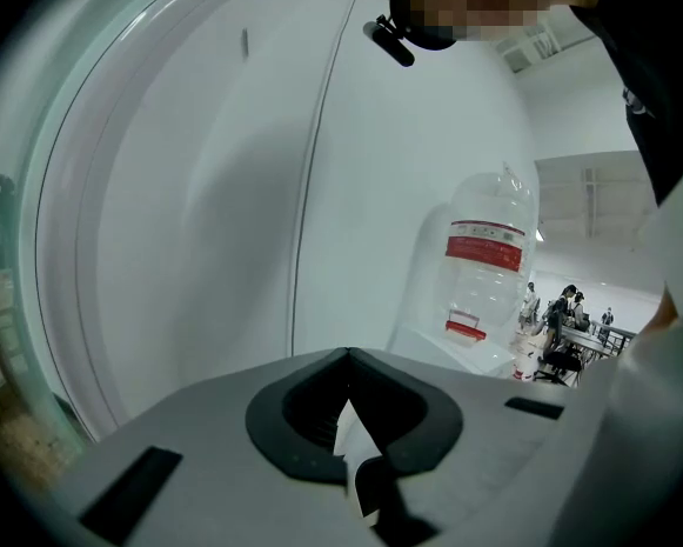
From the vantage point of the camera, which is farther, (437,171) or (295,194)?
(437,171)

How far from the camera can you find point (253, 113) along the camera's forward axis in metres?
0.282

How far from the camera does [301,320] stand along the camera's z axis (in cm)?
42.3

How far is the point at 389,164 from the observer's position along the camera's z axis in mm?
399

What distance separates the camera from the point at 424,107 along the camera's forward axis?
0.384 metres

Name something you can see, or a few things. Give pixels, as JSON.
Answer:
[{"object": "big water bottle", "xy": [483, 271]}]

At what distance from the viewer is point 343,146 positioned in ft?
1.176

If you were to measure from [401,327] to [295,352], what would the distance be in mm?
316

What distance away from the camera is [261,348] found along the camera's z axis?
40.8cm

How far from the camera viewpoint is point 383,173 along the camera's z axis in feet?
1.317

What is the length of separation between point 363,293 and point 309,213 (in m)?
0.240

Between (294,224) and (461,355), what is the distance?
0.482m

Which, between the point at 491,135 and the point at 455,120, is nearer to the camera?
the point at 455,120

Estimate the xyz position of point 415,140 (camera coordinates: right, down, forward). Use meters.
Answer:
(0.209, -0.376, 0.403)

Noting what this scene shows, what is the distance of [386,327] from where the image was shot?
1.656 feet

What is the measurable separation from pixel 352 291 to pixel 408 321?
0.728 feet

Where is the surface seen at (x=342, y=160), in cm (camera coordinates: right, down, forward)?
(0.1, -26.2, 36.6)

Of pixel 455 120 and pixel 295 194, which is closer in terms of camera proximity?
pixel 295 194
